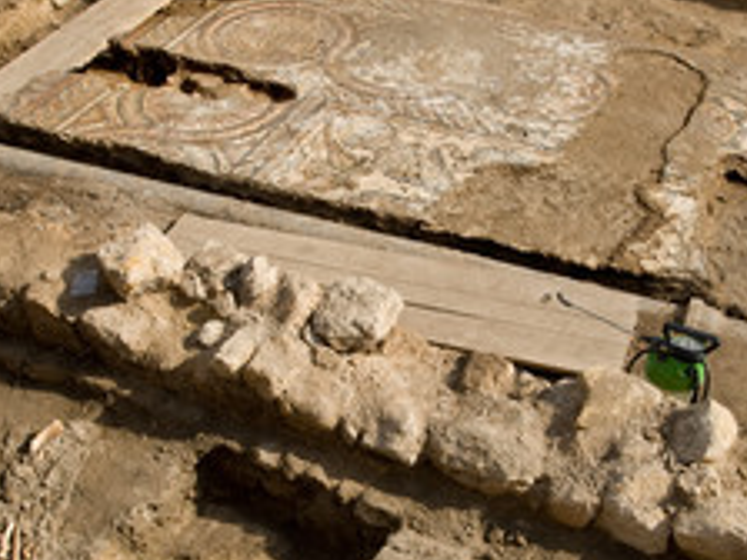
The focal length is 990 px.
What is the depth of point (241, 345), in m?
4.113
